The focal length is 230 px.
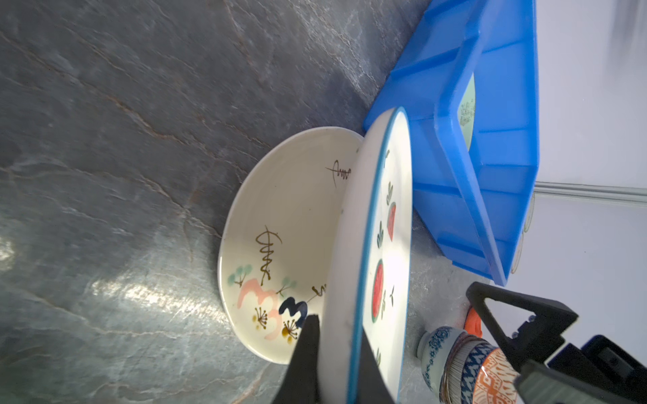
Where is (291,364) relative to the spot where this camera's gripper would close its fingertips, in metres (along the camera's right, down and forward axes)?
(-0.010, -0.005, -0.027)

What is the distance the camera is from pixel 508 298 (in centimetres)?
19.9

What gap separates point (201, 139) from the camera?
150 millimetres

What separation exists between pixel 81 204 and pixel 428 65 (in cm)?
26.7

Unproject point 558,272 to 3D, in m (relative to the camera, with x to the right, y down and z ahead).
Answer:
(0.701, 0.214, 0.695)

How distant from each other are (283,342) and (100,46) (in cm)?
21.8

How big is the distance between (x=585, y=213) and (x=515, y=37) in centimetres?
75.2

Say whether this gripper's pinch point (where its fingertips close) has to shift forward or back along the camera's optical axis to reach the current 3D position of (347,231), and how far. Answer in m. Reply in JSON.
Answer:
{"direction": "back", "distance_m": 0.023}

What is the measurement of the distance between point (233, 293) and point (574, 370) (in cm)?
26.7

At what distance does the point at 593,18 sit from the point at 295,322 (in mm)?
708

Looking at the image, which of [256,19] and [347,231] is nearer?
[347,231]

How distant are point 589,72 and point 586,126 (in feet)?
0.511

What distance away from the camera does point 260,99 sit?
171 mm

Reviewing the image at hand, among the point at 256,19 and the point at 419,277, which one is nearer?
the point at 256,19

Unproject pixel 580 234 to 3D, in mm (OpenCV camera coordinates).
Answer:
(780, 106, 706)

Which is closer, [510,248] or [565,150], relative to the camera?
[510,248]

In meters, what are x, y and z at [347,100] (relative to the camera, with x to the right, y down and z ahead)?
(0.020, -0.091, 0.228)

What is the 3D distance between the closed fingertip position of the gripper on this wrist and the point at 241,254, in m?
0.094

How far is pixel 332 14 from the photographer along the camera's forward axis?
7.96 inches

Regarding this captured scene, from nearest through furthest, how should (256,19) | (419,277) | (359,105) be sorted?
(256,19)
(359,105)
(419,277)

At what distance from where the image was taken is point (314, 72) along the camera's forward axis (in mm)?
198

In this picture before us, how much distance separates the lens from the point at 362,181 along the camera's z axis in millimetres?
77

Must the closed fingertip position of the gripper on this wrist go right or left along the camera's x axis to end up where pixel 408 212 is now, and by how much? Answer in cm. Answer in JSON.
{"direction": "right", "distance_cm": 8.0}

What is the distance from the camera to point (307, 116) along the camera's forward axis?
7.87 inches

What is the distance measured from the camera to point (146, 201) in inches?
5.33

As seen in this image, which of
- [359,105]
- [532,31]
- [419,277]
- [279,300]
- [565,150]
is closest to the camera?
[279,300]

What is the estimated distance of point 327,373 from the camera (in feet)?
0.197
